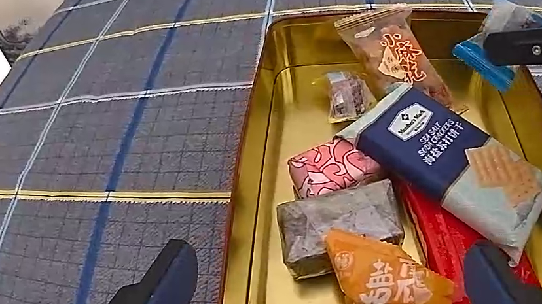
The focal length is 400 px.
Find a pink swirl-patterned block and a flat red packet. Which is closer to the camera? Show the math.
Pink swirl-patterned block: at (330, 171), depth ~ 22.3 cm
Flat red packet: at (442, 240), depth ~ 20.3 cm
Compare the depths: 20.3 < 22.3
Closer: flat red packet
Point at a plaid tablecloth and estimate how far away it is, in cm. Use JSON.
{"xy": [91, 112], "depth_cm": 31.4}
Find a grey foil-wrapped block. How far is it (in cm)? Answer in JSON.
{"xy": [342, 221], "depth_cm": 19.9}
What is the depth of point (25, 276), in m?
0.21
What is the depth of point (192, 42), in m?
0.37
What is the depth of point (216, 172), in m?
0.26
